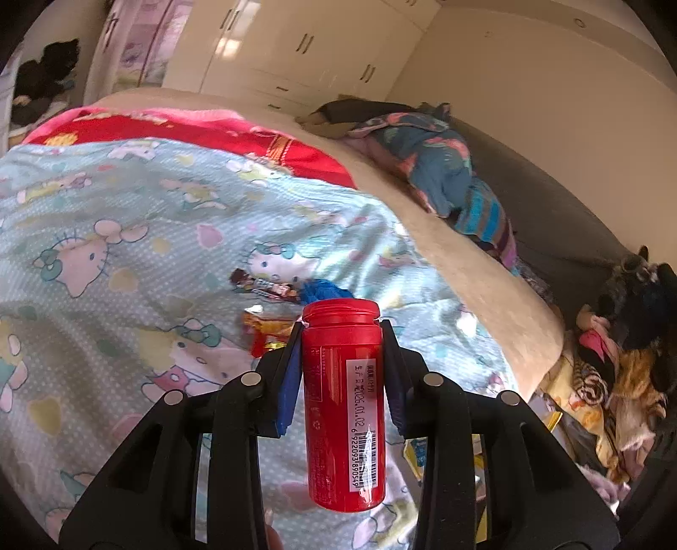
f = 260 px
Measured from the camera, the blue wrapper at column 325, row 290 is 28.7cm away.
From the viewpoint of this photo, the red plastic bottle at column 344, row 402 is 8.6cm away.
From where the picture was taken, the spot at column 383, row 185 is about 102.1cm away.
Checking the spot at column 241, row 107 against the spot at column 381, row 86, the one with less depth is the spot at column 241, row 107.
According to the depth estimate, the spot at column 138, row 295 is 17.5cm from the camera.
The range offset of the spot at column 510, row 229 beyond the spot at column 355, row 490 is 93.9cm.
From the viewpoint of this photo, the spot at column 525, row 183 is 130.2cm away.
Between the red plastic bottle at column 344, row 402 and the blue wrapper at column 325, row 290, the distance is 20.3cm.
